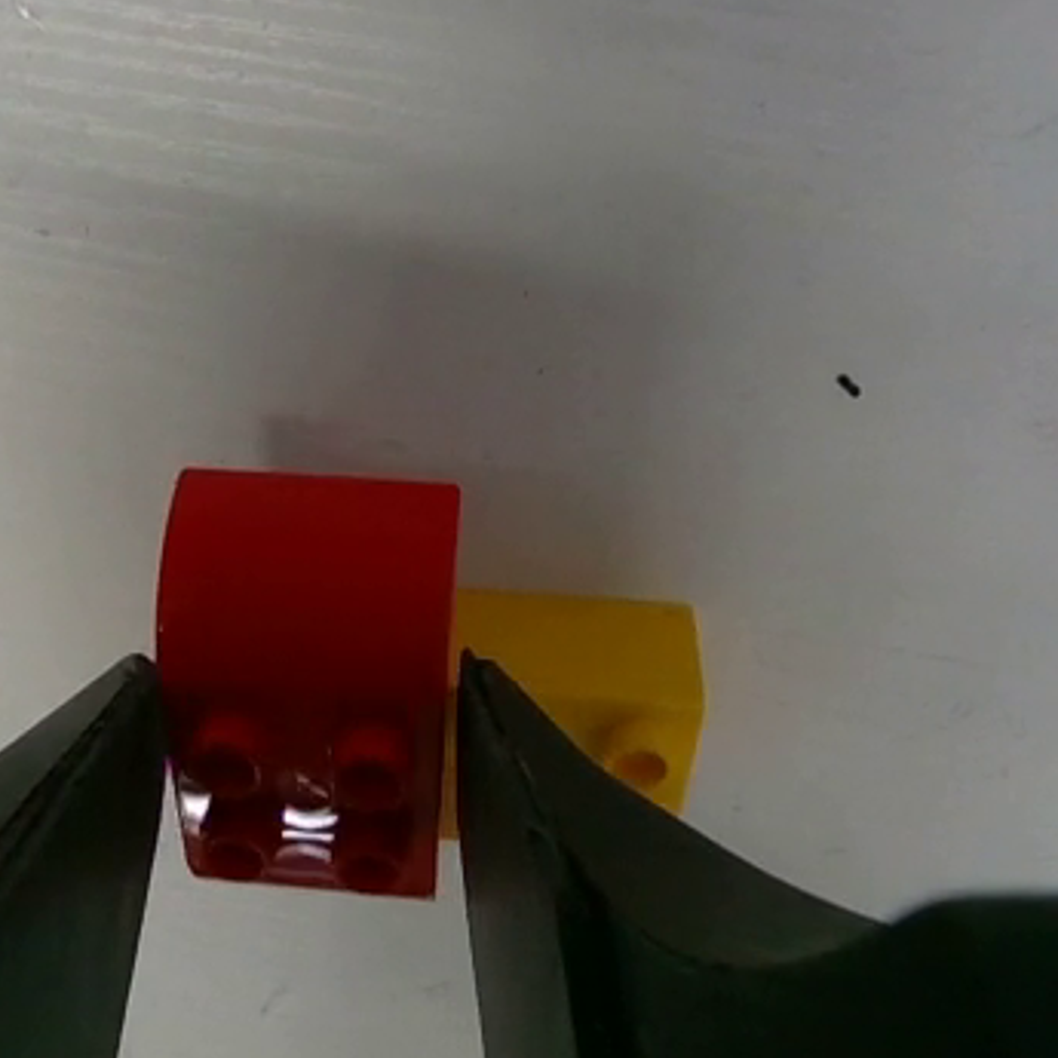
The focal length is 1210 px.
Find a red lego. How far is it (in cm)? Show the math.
Pixel: (308, 587)
Endpoints: (161, 672), (449, 691)
Apparent size = √((449 - 161)² + (691 - 672)²) = 289 px
Real size ≈ 3.2 cm
Distance = focal length × real size / apparent size = 1210 × 3.2 / 289 = 13.4 cm
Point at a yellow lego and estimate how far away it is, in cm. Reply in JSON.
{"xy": [608, 663], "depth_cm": 15.5}
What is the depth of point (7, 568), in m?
0.175
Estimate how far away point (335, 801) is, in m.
0.142
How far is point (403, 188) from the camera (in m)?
0.132
